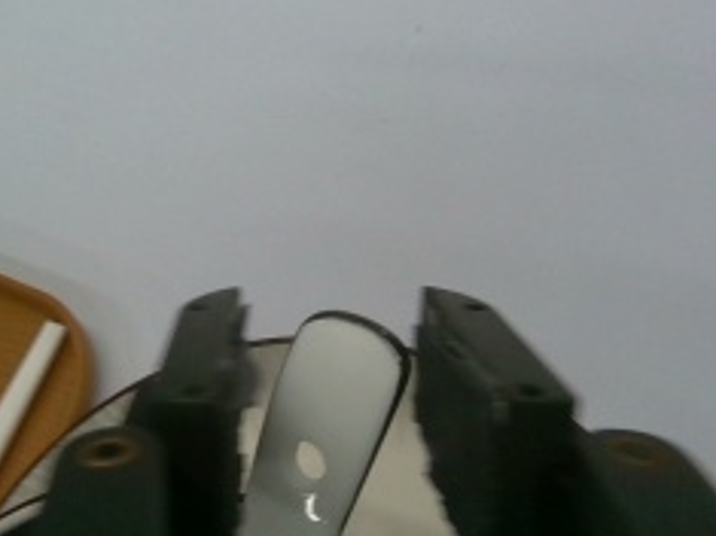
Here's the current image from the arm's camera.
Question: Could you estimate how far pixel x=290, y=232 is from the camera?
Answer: About 21.1 centimeters

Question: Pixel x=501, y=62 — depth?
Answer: About 22.5 centimeters

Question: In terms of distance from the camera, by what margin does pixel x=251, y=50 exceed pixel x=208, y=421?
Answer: About 17.9 centimeters

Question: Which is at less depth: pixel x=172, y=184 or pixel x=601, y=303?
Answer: Pixel x=601, y=303

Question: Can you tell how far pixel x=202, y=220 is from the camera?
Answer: About 22.0 centimeters

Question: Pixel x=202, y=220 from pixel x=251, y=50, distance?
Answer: About 7.4 centimeters

